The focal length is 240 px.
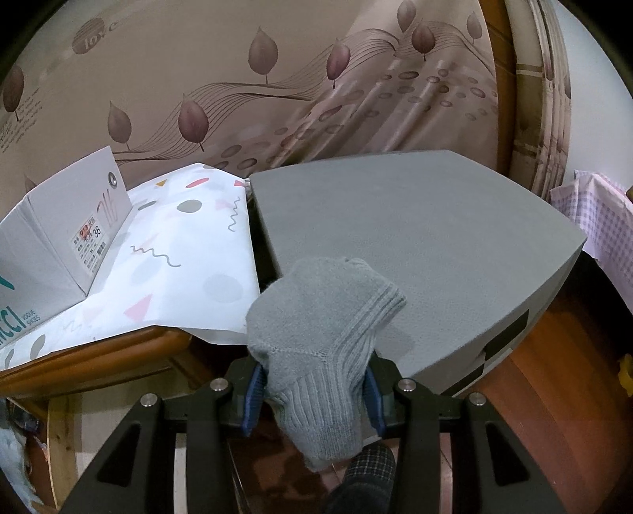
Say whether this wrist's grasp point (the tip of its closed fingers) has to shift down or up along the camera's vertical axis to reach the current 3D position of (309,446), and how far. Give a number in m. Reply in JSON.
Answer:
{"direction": "down", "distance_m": 0.032}

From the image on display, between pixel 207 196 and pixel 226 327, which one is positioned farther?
pixel 207 196

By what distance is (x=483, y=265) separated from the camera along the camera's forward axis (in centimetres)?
18.0

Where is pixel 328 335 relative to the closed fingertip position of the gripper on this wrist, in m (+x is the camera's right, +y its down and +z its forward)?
(0.005, -0.012, -0.038)

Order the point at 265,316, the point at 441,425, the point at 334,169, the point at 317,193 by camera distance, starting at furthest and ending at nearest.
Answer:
the point at 334,169 > the point at 317,193 > the point at 265,316 > the point at 441,425

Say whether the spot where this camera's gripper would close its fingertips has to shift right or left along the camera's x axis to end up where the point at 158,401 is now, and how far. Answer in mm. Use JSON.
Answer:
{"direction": "left", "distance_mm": 52}

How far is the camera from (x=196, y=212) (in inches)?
9.55

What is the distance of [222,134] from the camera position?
0.377 meters

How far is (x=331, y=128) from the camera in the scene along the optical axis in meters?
0.387

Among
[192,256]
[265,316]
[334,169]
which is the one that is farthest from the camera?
[334,169]

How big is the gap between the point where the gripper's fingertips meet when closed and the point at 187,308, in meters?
0.086

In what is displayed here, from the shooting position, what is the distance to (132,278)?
0.514ft

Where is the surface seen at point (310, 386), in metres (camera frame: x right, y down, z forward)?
(-0.001, 0.042, 0.084)

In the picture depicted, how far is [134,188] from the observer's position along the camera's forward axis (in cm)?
35.6

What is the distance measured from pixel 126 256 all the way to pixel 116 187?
0.157 metres

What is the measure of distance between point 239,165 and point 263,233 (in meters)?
0.275

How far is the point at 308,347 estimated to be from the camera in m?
0.090

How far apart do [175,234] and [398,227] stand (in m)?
0.218

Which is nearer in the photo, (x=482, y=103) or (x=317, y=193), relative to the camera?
(x=317, y=193)

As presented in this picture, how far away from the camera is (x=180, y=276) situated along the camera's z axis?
0.162 metres

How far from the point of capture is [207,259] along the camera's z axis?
0.190 m

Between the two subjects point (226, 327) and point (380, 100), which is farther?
point (380, 100)

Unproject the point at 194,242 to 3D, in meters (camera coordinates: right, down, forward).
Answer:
(-0.106, -0.028, 0.200)

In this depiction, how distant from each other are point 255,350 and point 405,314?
0.105m

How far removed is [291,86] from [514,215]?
1.358ft

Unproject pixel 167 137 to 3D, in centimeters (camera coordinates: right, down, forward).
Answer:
(-26.7, -25.1, 34.0)

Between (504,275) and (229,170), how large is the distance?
487mm
